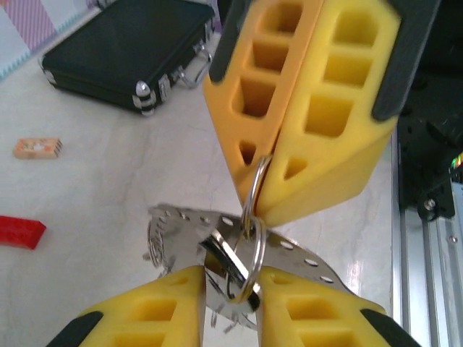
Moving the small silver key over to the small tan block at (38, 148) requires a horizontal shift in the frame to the left.
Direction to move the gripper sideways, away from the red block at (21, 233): right.
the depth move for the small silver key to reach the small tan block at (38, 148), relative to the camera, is farther
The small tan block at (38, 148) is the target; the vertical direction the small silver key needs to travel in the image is up.
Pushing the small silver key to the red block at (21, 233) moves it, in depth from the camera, farther
